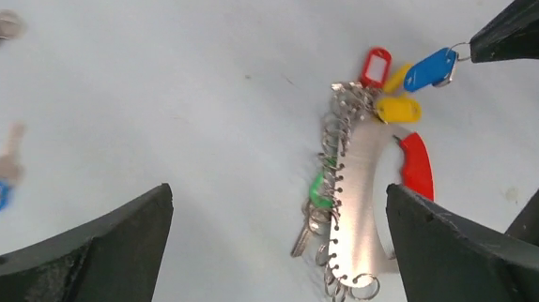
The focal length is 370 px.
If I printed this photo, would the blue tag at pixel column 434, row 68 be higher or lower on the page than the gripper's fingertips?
Higher.
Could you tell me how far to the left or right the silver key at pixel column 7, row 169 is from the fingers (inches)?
7.7 in left.
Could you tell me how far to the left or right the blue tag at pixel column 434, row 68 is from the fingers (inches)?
4.2 in right.
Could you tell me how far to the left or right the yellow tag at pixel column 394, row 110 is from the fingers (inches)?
4.0 in right.
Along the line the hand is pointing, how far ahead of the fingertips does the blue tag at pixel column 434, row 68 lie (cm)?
12.1 cm.
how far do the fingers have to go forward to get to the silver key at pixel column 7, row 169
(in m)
0.076 m.
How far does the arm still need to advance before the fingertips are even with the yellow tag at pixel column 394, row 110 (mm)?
150 mm.
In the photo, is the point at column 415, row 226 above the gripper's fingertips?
No.
